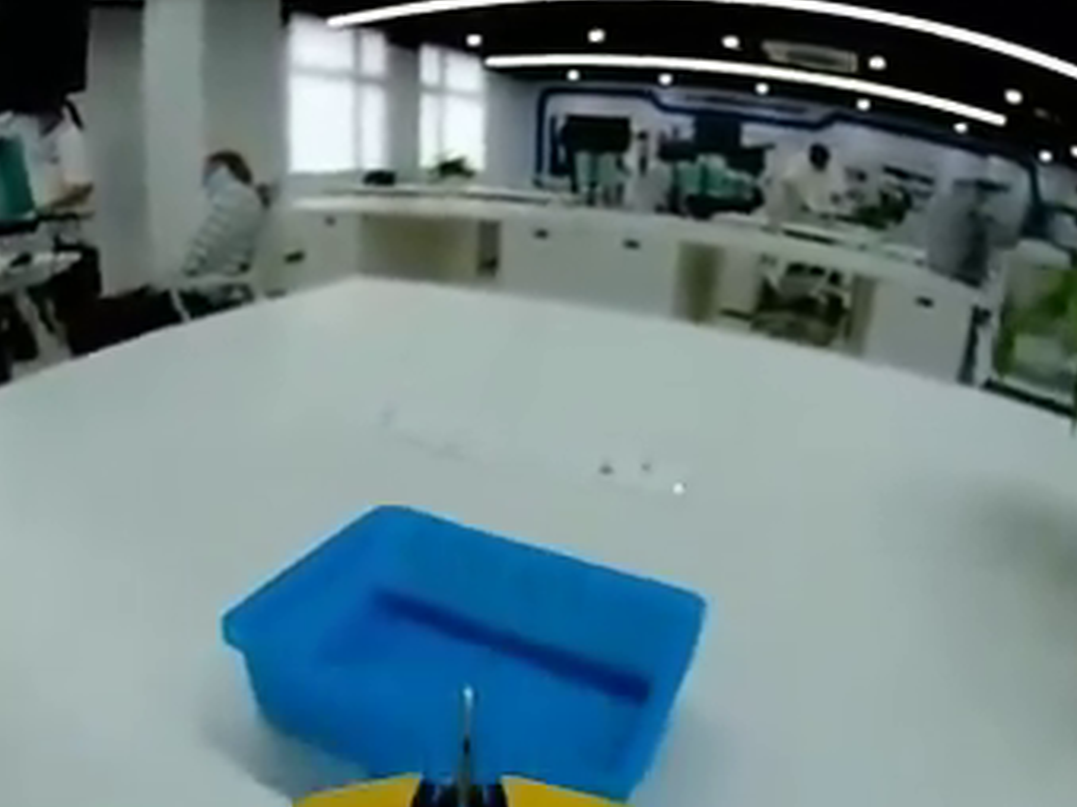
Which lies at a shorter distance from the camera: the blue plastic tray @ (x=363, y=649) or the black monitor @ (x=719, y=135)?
the blue plastic tray

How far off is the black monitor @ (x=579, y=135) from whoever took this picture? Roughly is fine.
4.98 meters

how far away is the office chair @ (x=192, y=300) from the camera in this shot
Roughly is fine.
2.14 meters

